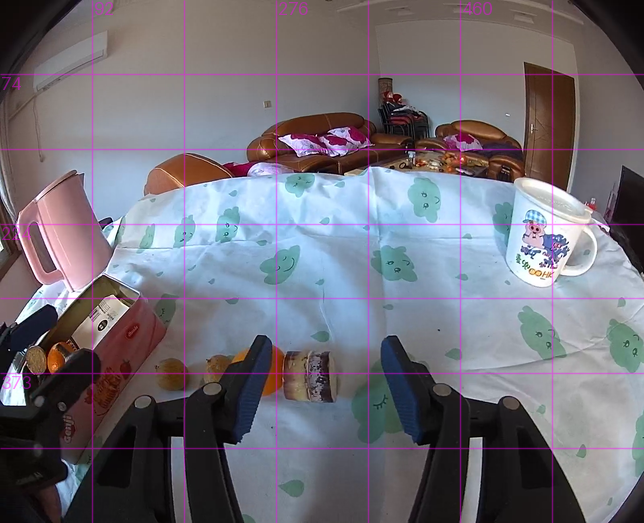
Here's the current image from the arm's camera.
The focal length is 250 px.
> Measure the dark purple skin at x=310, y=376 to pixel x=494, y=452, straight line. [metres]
0.105 meters.
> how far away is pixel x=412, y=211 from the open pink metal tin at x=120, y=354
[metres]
0.359 meters.
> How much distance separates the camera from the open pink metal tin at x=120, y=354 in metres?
0.154 meters.
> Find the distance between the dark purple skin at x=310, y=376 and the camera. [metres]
0.133 meters.
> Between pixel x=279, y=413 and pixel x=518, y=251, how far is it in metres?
0.270 meters.
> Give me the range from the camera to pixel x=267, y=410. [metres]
0.144 meters.
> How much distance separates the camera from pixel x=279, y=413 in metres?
0.142 meters.
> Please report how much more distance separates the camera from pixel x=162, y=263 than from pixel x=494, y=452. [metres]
0.273 meters.
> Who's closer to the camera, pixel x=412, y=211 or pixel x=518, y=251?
Pixel x=518, y=251.
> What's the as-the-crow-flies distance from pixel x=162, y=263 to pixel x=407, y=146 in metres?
3.484 meters.
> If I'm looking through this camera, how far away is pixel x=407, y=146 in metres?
2.956 meters.
